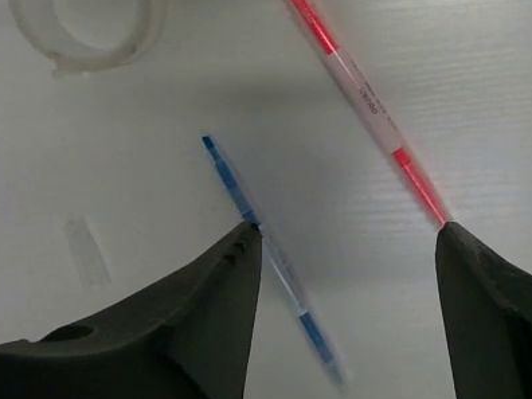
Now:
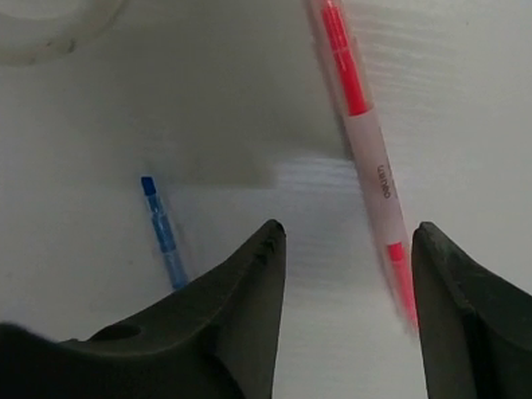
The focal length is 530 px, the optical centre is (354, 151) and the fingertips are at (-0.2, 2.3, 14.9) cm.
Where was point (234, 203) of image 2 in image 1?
[275, 145]
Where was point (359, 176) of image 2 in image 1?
[350, 103]
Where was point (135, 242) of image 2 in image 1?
[209, 187]
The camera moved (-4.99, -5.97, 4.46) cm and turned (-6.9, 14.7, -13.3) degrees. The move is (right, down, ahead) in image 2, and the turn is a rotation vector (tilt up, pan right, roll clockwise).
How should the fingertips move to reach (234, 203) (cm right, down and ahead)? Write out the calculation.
Match in image 1: (275, 145)
Lens distortion: small
Corrected for the turn = (275, 145) rotated by (6.9, -14.7, 13.3) degrees = (138, 42)
Parallax in y = 42 - 203 = -161 px
Pixels from centre = 42 - 151 = -109 px
Depth = (focal length * move down - pixels from centre * move ahead) / parallax = (530 * (-5.97) - (-109) * 4.46) / (-161) = (-3164.1 - (-486.14)) / (-161) = -2677.96 / (-161) = 16.6 cm
Right of the camera = (x - centre x) * depth / focal length = (234 - 354) * 16.6 / 530 = -3.8 cm
Down from the camera = (y - centre y) * depth / focal length = (203 - 151) * 16.6 / 530 = 1.6 cm
Offset = (right, down, depth) - fingertips = (-3.8, 1.6, 16.6) - (-0.2, 2.3, 14.9) = (-3.6, -0.7, 1.7) cm
Is that point where the fingertips would close? no
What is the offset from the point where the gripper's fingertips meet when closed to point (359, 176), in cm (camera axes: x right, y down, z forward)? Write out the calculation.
Match in image 1: (350, 103)
Lens distortion: small
Corrected for the turn = (350, 103) rotated by (6.9, -14.7, 13.3) degrees = (230, 19)
Parallax in y = 19 - 176 = -157 px
Pixels from centre = 19 - 151 = -132 px
Depth = (focal length * move down - pixels from centre * move ahead) / parallax = (530 * (-5.97) - (-132) * 4.46) / (-157) = (-3164.1 - (-588.72)) / (-157) = -2575.38 / (-157) = 16.4 cm
Right of the camera = (x - centre x) * depth / focal length = (359 - 354) * 16.4 / 530 = 0.2 cm
Down from the camera = (y - centre y) * depth / focal length = (176 - 151) * 16.4 / 530 = 0.8 cm
Offset = (right, down, depth) - fingertips = (0.2, 0.8, 16.4) - (-0.2, 2.3, 14.9) = (0.4, -1.5, 1.5) cm
Is that point where the fingertips would close? no
